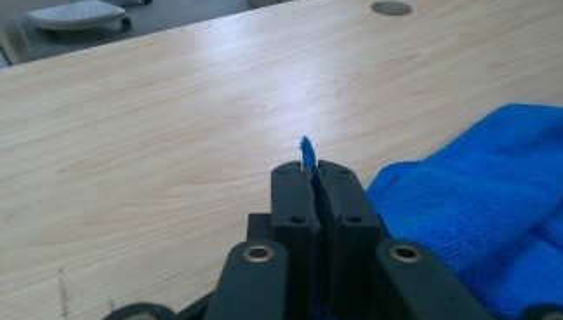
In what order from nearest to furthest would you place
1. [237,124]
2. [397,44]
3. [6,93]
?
[237,124], [6,93], [397,44]

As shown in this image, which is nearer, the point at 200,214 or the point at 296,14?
the point at 200,214

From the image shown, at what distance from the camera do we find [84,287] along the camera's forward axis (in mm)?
184

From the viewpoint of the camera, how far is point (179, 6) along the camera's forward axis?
6.613ft

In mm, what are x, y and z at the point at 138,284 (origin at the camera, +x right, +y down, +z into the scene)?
(-72, 63, 186)

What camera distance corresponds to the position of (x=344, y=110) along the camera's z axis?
30.0cm

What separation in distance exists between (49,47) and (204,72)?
5.476 feet

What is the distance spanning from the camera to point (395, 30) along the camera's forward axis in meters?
0.41

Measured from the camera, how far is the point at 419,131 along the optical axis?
281 mm

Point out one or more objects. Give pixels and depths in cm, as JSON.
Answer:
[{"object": "cloth", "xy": [511, 216], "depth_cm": 18.2}]

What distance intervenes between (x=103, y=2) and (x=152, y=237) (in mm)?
1918

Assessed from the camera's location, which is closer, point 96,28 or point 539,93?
point 539,93

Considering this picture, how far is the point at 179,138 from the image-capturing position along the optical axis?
0.27 m

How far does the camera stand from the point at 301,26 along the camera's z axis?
0.42 metres

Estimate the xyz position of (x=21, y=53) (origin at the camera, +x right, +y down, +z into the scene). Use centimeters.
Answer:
(-94.7, -39.0, 135.3)

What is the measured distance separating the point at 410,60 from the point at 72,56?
1.084 ft

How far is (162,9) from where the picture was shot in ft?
6.47

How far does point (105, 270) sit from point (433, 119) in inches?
9.75
